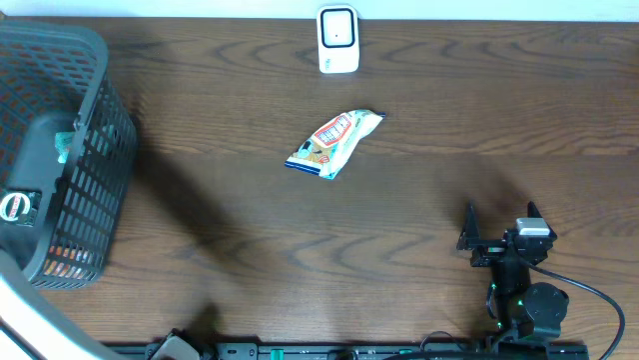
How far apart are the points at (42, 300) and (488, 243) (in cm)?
58.5
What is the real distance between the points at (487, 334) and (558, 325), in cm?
14.3
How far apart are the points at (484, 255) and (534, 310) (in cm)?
11.8
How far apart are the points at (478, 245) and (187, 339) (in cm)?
47.3
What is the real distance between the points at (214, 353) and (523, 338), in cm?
46.7
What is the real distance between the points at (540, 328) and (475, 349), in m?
0.16
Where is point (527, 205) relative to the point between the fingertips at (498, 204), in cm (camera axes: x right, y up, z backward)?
4.7, -0.2, 0.2
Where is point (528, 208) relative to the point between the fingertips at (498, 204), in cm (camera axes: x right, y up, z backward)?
4.7, -0.6, 0.6
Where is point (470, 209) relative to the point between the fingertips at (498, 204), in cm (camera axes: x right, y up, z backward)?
-5.2, -0.7, 1.6
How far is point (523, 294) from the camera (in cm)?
60.0
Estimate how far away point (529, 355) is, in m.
0.63
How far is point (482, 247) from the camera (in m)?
0.69
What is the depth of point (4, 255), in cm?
43.7
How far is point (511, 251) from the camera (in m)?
0.69
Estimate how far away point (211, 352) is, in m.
0.73
